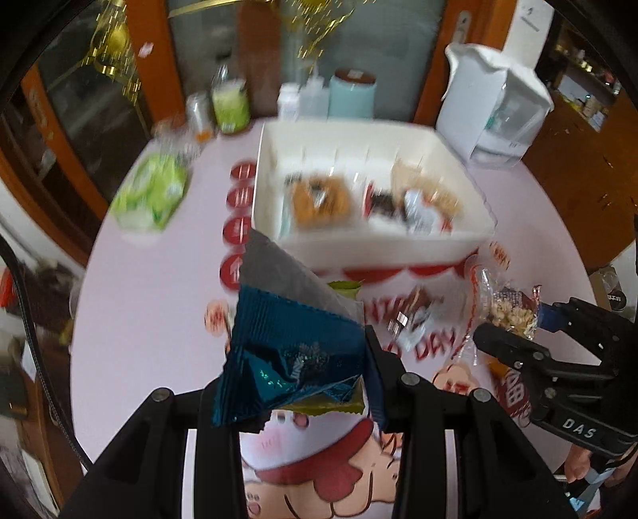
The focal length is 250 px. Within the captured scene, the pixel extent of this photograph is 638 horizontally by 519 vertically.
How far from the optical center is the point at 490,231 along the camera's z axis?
0.277 meters

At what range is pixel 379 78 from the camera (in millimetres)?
458

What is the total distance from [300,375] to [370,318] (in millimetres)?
242

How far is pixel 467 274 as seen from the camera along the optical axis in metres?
0.335

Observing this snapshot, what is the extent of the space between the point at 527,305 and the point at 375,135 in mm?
372

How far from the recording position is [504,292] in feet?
0.424

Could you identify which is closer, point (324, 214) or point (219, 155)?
point (324, 214)

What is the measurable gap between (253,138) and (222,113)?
92 mm

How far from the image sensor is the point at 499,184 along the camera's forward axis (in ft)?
1.517

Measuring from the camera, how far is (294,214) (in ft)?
0.943

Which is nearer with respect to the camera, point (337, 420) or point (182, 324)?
point (337, 420)

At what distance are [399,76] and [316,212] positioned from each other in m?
0.495

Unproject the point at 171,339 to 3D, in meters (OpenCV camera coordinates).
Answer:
(-0.185, 0.088, 0.266)

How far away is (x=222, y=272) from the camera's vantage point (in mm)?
313

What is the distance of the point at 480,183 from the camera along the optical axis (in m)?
0.451

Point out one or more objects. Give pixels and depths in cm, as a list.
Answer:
- white box [383,244]: 26.6 cm
- blue packet [287,347]: 6.2 cm

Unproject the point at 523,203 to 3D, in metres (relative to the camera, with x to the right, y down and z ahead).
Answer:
(0.528, -0.172, 0.445)

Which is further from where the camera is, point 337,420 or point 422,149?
point 422,149
